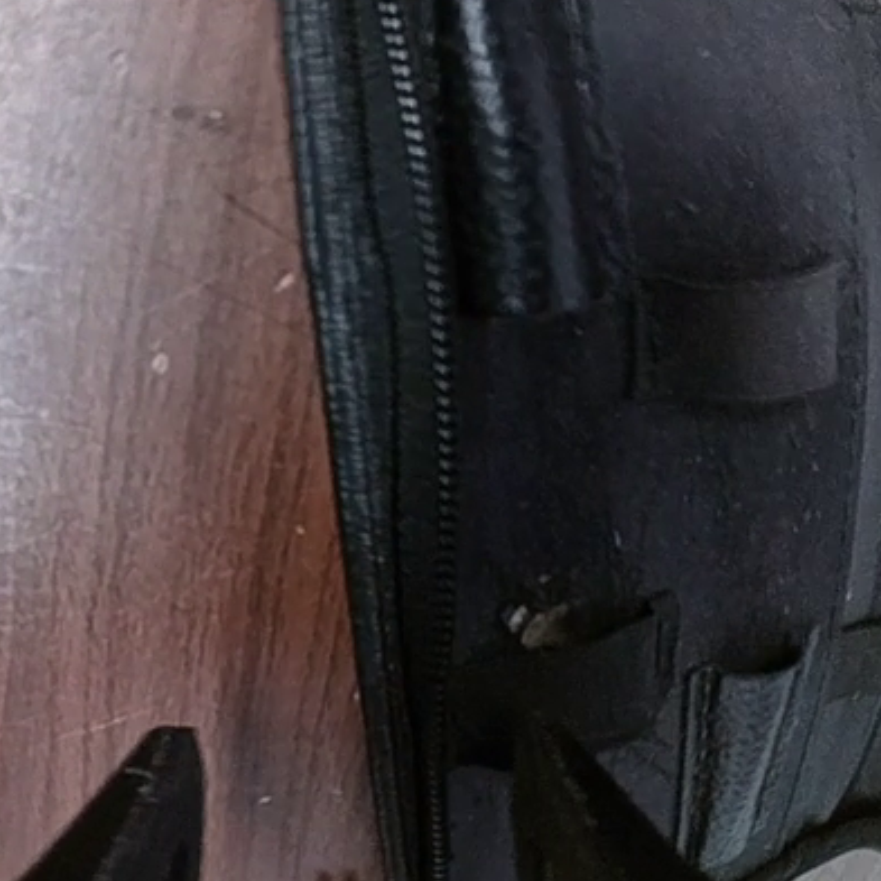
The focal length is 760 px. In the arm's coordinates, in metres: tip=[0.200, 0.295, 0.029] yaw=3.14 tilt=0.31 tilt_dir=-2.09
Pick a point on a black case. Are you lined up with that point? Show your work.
Black case: at (675, 104)
Going straight down, the gripper lands at: (336, 687)
Gap right in the image ≈ 0.048 m
Gap up in the image ≈ 0.087 m
Image right, in the arm's axes = (cos(yaw), sin(yaw)) = (cos(3.14), sin(3.14)) = (-1.000, 0.002)
Image up, in the arm's axes = (-sin(yaw), cos(yaw)) = (-0.002, -1.000)
Move = gap right × image right + gap up × image up = 0.048 × (-1.000, 0.002) + 0.087 × (-0.002, -1.000) = (-0.048, -0.087) m
Target = tip + move = (0.200, 0.295) + (-0.048, -0.087) = (0.152, 0.208) m
Distance to move = √((-0.048)² + (-0.087)²) = 0.099 m
Lined up (within 0.02 m)? 0.099 ≥ 0.02, so no
